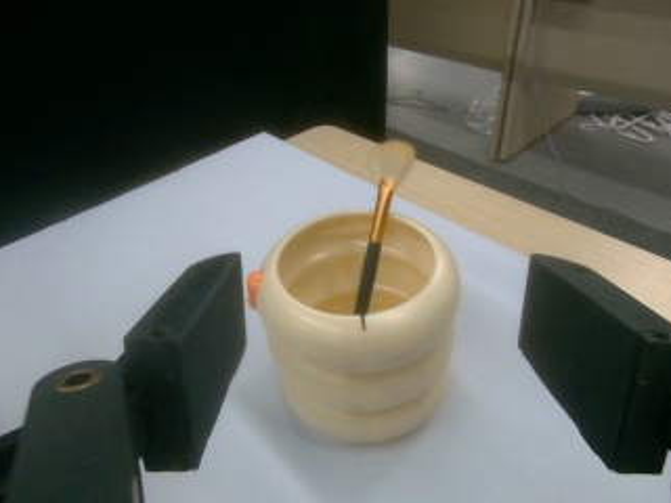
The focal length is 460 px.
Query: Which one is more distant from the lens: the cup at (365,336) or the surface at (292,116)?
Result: surface at (292,116)
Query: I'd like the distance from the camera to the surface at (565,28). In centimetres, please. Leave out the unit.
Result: 144.3
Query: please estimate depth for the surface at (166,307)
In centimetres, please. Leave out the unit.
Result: 7.7
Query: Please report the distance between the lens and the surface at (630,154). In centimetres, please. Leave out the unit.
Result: 184.1
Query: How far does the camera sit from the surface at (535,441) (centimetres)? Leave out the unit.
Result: 25.2
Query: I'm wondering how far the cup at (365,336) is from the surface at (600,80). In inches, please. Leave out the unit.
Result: 63.9
